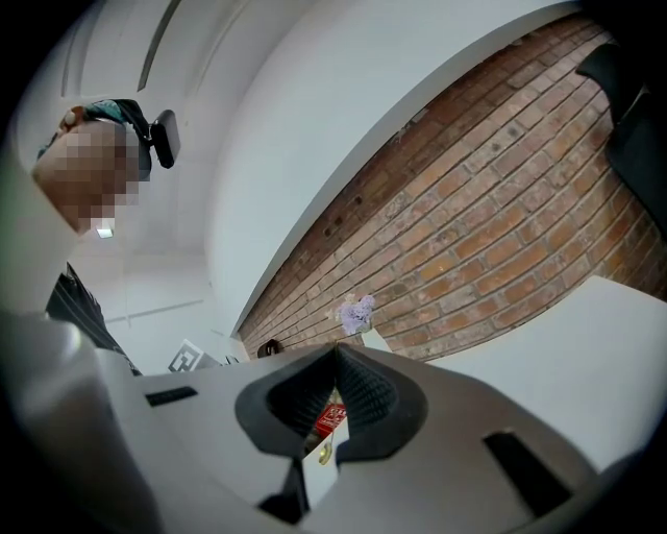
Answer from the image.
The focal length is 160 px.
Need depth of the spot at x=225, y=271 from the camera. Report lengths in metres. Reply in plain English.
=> The spot at x=225, y=271 sits 1.420 m from the camera.
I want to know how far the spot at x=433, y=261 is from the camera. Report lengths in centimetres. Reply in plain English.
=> From where the picture was taken, the spot at x=433, y=261 is about 43.4 cm away.
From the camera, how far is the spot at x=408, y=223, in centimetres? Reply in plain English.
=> From where the picture was taken, the spot at x=408, y=223 is about 46.8 cm away.
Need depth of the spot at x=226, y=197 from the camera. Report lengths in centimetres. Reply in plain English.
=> The spot at x=226, y=197 lies at roughly 118.5 cm from the camera.
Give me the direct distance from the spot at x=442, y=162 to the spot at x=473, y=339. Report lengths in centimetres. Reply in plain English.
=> The distance separating the spot at x=442, y=162 and the spot at x=473, y=339 is roughly 54.7 cm.
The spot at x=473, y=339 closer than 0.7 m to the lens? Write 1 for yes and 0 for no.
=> 1
